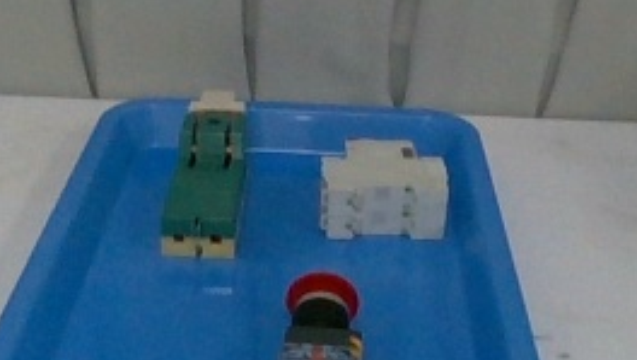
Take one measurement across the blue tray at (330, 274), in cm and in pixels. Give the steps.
True size ≈ 26.1 cm
Edge pixels: (32, 257), (518, 286)
Size in pixels = √((518 - 32)² + (286 - 257)²) = 487 px
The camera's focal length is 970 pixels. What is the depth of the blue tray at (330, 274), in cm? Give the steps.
Depth = focal length · true size / size in pixels = 970 · 26.1 / 487 = 52.0 cm
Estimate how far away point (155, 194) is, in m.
0.638
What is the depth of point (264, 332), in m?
0.523
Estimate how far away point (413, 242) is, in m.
0.601
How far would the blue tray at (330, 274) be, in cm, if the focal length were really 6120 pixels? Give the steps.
Depth = focal length · true size / size in pixels = 6120 · 26.1 / 487 = 328.0 cm
